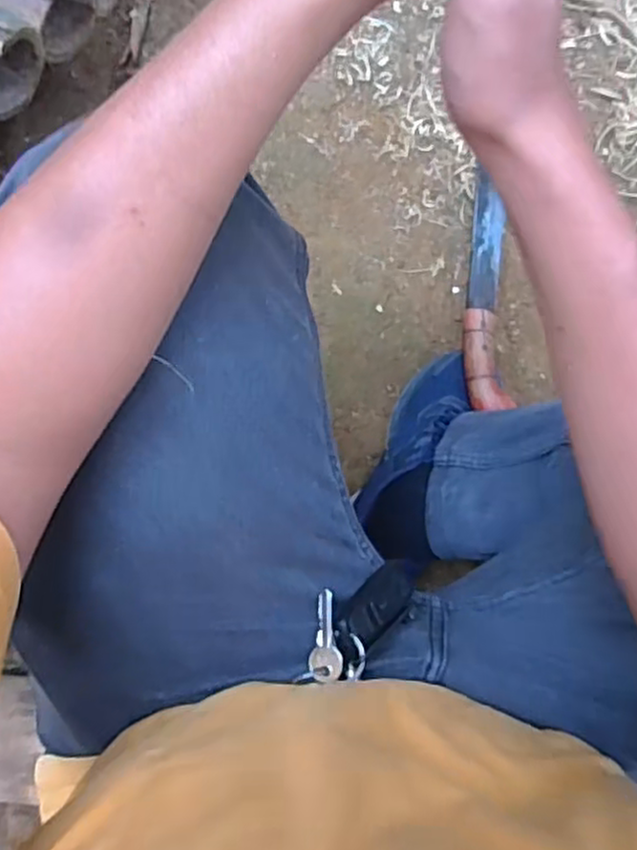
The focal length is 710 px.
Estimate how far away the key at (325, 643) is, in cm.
41.8
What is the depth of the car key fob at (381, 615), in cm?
44.3
